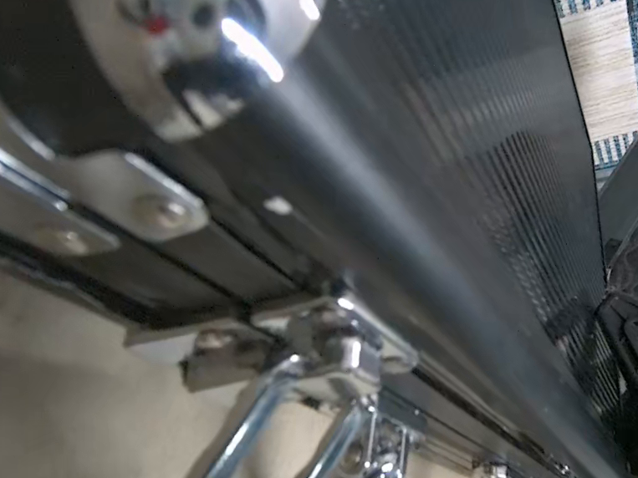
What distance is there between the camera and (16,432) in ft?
0.315

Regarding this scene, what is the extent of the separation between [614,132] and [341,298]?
0.743 meters

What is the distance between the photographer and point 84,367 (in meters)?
0.107

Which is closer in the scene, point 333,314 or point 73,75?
point 73,75

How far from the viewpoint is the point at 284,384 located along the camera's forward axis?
3.40 inches

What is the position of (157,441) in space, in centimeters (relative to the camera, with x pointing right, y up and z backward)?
(-2.9, -3.6, -11.6)

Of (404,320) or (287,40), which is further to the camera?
(404,320)

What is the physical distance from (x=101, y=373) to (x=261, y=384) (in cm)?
3.6

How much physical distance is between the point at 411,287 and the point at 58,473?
6.4 centimetres

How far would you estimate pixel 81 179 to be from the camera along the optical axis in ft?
0.201

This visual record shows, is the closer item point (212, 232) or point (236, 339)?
point (212, 232)

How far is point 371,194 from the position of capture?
0.207 ft

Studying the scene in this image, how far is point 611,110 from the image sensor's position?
65.6cm

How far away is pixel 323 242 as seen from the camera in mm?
66

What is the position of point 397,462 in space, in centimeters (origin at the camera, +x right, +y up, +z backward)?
(1.8, -4.7, -12.4)

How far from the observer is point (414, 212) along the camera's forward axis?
0.069 m

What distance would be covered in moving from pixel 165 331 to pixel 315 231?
0.122 feet
